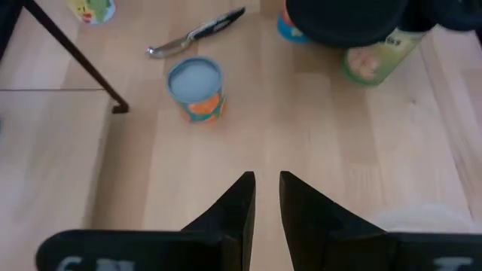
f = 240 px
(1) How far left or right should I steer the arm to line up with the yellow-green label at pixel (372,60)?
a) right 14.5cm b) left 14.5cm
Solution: a
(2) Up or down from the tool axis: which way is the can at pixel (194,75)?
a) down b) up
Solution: b
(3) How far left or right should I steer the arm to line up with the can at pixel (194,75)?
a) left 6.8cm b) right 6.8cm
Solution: a
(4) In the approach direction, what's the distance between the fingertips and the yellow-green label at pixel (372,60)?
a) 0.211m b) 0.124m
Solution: a
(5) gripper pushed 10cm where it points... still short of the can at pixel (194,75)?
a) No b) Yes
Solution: b
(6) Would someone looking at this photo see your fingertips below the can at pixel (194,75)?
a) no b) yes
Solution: b
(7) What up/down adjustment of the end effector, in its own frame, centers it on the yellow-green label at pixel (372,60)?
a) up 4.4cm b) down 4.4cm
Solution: a
